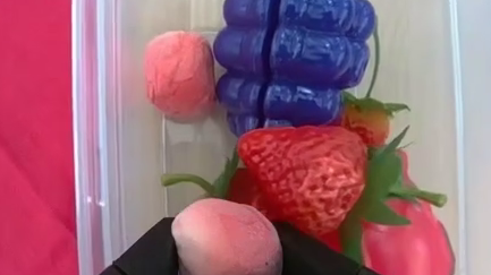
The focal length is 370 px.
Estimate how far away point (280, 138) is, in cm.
10.0
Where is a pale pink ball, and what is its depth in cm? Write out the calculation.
Pixel: (223, 233)
Edge pixels: (181, 267), (282, 252)
Span in pixels = √((282 − 181)² + (267 − 252)²) = 102 px
Actual span ≈ 2.4 cm
Distance from the camera = focal length × actual span ÷ span in pixels = 370 × 2.4 ÷ 102 = 8.7 cm
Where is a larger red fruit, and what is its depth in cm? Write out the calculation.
Pixel: (304, 161)
Edge pixels: (256, 181), (364, 181)
Span in pixels = 364 − 256 = 108 px
Actual span ≈ 2.7 cm
Distance from the camera = focal length × actual span ÷ span in pixels = 370 × 2.7 ÷ 108 = 9.3 cm
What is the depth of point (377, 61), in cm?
14.8
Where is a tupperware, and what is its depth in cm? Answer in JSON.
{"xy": [450, 9], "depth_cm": 15.2}
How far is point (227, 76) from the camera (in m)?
0.120
